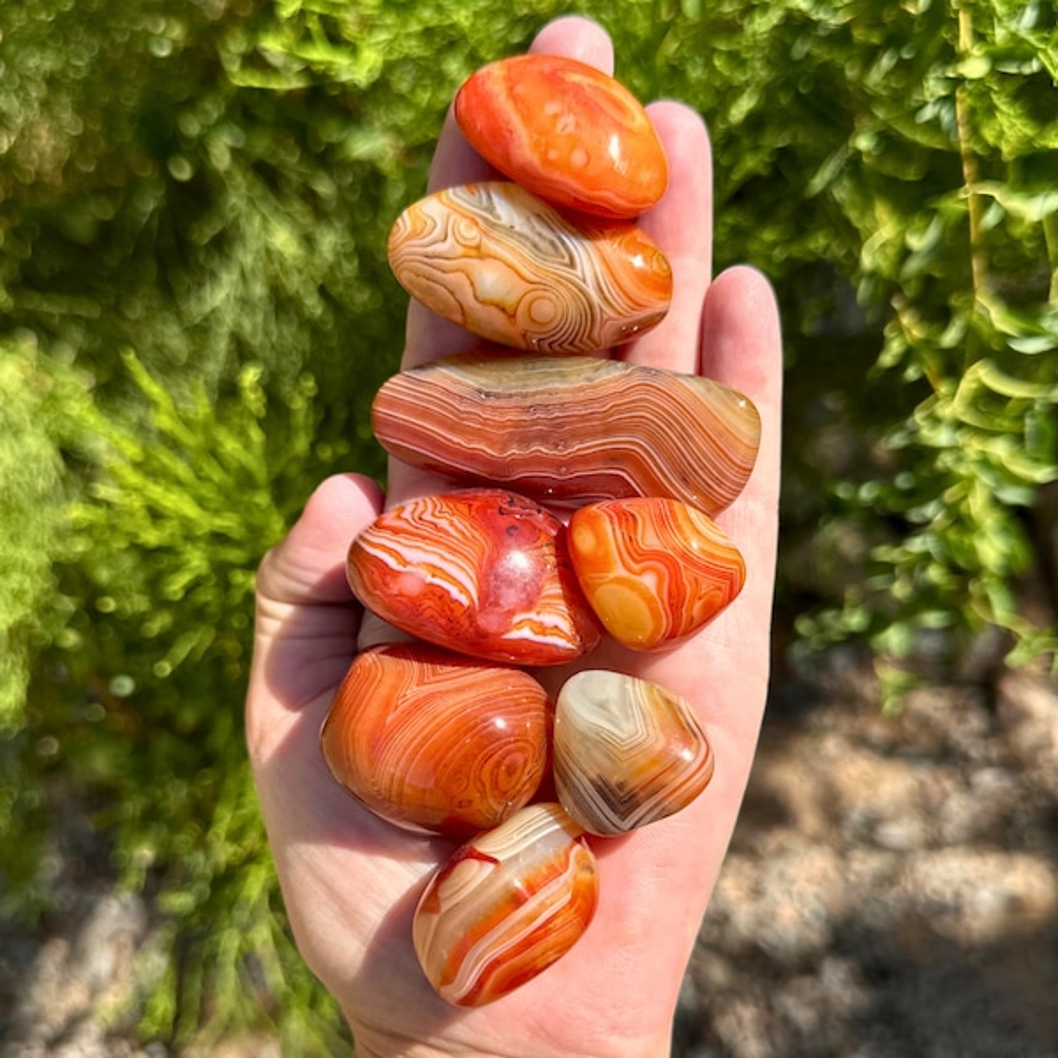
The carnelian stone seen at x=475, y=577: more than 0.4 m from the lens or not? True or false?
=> False
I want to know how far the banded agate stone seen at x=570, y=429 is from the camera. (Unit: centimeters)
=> 30
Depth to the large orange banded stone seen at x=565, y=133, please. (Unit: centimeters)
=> 30
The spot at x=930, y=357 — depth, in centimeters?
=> 32
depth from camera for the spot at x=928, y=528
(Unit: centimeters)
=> 33
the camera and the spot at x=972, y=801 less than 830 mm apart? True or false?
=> True
